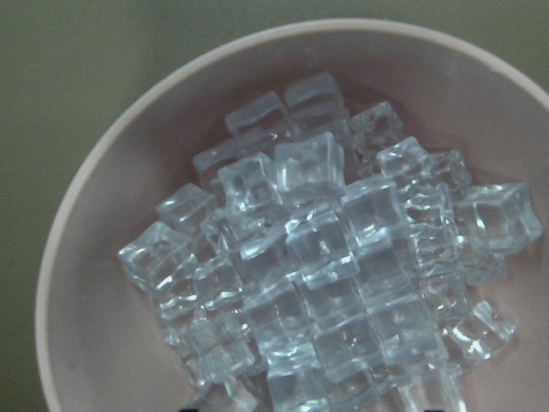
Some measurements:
Input: in the photo, does the bowl at (105, 360) have to go down or up to get to the ice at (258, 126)?
A. up
B. down
Output: A. up
Input: Is the ice too wide to fit between gripper fingers opened all the way to 2 in?
A. No
B. Yes
Output: A. No
Input: If the ice stays put, which way does the bowl at (105, 360) go to reach it, right or left?
A. left
B. right
Output: B. right
